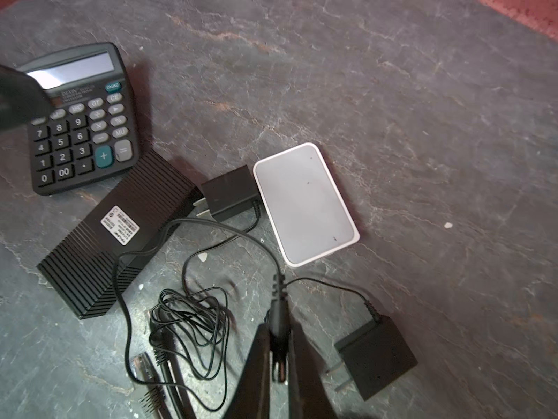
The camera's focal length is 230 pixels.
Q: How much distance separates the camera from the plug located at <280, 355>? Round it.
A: Approx. 8 centimeters
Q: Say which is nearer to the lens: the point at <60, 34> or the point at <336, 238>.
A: The point at <336, 238>
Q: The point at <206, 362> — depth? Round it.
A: Approx. 21 centimeters
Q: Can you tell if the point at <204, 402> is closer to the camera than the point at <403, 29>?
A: Yes
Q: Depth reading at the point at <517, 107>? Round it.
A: Approx. 27 centimeters
